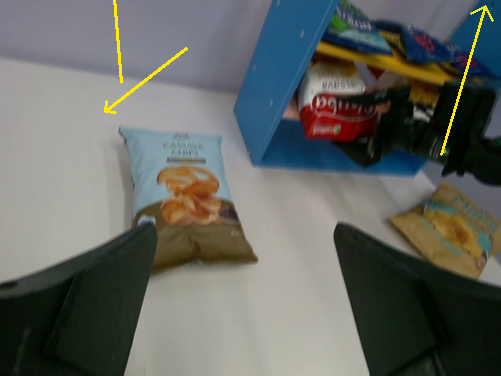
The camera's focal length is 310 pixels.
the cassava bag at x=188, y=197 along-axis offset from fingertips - 199 millimeters
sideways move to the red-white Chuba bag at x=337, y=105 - right 147 millimeters
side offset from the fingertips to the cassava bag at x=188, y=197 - left 92 millimeters
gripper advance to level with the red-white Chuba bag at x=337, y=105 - 373 millimeters
